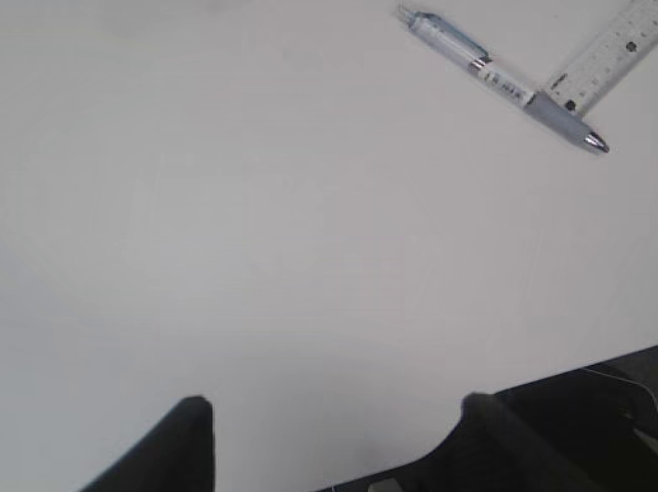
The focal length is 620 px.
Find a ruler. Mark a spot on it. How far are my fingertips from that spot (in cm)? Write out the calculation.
Where the fingertips would meet: at (336, 441), depth: about 12.0 cm
Ruler: at (652, 13), depth: about 37.8 cm
Ahead = object depth - fingertip depth = 37.8 - 12.0 = 25.8 cm
Right of the fingertips: about 19.4 cm
Down from the fingertips: about -18.9 cm
Distance = sqrt(ahead^2 + right^2 + down^2) = sqrt(25.8^2 + 19.4^2 + (-18.9)^2) = 37.4 cm
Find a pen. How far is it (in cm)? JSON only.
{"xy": [427, 26], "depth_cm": 36.7}
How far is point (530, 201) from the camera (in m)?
0.372
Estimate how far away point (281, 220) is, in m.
0.361
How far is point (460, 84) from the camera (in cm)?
37.4
